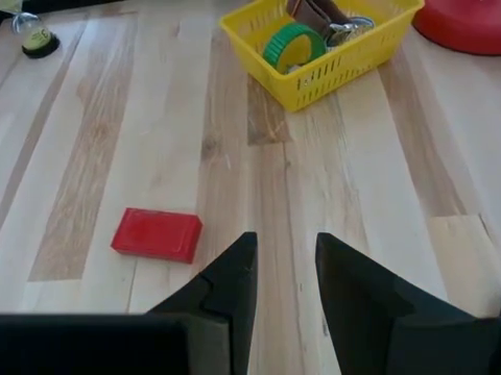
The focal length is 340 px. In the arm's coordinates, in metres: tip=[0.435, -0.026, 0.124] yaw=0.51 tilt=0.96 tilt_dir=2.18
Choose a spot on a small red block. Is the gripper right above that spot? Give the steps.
Small red block: at (158, 234)
Where the gripper would land: (299, 332)
Gap right in the image ≈ -0.101 m
Gap up in the image ≈ 0.068 m
Image right, in the arm's axes = (cos(yaw), sin(yaw)) = (cos(0.51), sin(0.51)) = (0.873, 0.488)
Image up, in the arm's axes = (-sin(yaw), cos(yaw)) = (-0.488, 0.873)
Move = gap right · image right + gap up · image up = -0.101 · (0.873, 0.488) + 0.068 · (-0.488, 0.873) = (-0.121, 0.010) m
New position = tip + move = (0.435, -0.026) + (-0.121, 0.010) = (0.314, -0.016) m
Distance to move = √((-0.121)² + 0.010²) = 0.121 m
Lined up (within 0.02 m)? 0.121 ≥ 0.02, so no
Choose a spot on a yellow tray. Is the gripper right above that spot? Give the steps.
Yellow tray: at (253, 22)
Where the gripper would land: (299, 332)
Gap right in the image ≈ -0.025 m
Gap up in the image ≈ 0.280 m
Image right, in the arm's axes = (cos(yaw), sin(yaw)) = (cos(0.51), sin(0.51)) = (0.873, 0.488)
Image up, in the arm's axes = (-sin(yaw), cos(yaw)) = (-0.488, 0.873)
Move = gap right · image right + gap up · image up = -0.025 · (0.873, 0.488) + 0.280 · (-0.488, 0.873) = (-0.158, 0.232) m
New position = tip + move = (0.435, -0.026) + (-0.158, 0.232) = (0.277, 0.206) m
Distance to move = √((-0.158)² + 0.232²) = 0.281 m
Lined up (within 0.02 m)? 0.281 ≥ 0.02, so no
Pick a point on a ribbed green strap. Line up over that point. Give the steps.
Ribbed green strap: at (294, 30)
Where the gripper would land: (299, 332)
Gap right in the image ≈ 0.013 m
Gap up in the image ≈ 0.223 m
Image right, in the arm's axes = (cos(yaw), sin(yaw)) = (cos(0.51), sin(0.51)) = (0.873, 0.488)
Image up, in the arm's axes = (-sin(yaw), cos(yaw)) = (-0.488, 0.873)
Move = gap right · image right + gap up · image up = 0.013 · (0.873, 0.488) + 0.223 · (-0.488, 0.873) = (-0.097, 0.201) m
New position = tip + move = (0.435, -0.026) + (-0.097, 0.201) = (0.338, 0.175) m
Distance to move = √((-0.097)² + 0.201²) = 0.223 m
Lined up already (within 0.02 m)? 0.223 ≥ 0.02, so no
